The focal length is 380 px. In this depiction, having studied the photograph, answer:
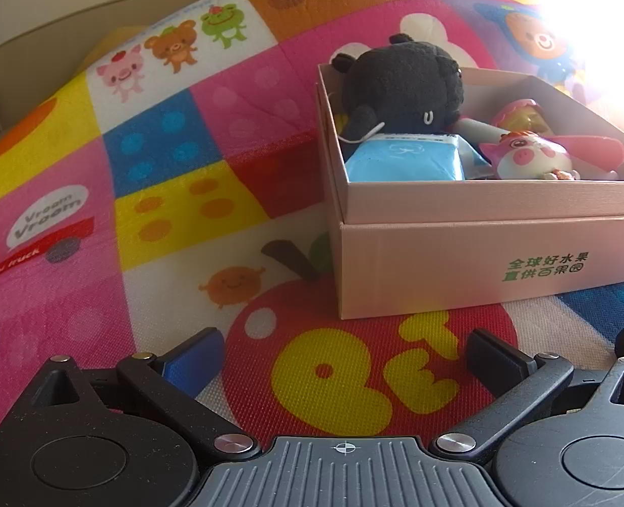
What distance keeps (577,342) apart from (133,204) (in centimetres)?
29.9

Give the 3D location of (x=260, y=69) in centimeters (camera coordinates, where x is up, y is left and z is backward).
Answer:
(17.2, 5.1, -32.6)

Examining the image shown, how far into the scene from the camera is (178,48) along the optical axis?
1.074ft

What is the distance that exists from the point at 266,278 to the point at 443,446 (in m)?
0.14

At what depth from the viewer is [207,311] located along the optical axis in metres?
0.18

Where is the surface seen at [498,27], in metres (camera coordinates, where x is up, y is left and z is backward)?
(0.252, -0.203, -0.328)

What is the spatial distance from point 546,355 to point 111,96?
39.8cm

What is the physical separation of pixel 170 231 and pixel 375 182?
15.7cm

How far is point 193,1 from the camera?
78.9 centimetres

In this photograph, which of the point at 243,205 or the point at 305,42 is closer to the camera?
the point at 243,205

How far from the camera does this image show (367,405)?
0.14 m

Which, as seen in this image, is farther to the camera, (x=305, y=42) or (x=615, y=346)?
(x=305, y=42)

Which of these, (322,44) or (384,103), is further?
(322,44)

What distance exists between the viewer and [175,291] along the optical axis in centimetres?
19.2

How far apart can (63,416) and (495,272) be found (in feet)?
0.54

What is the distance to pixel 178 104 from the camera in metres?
0.32

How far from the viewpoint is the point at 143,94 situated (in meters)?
0.32

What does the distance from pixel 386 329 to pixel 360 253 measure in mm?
44

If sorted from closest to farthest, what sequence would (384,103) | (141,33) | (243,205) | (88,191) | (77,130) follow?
(384,103) → (243,205) → (88,191) → (77,130) → (141,33)

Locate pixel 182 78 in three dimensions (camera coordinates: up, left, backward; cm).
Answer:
(16.6, 12.8, -32.2)

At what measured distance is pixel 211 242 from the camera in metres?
0.22

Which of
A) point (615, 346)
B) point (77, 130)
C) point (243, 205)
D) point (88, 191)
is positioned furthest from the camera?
point (77, 130)

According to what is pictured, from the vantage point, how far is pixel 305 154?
0.968 feet
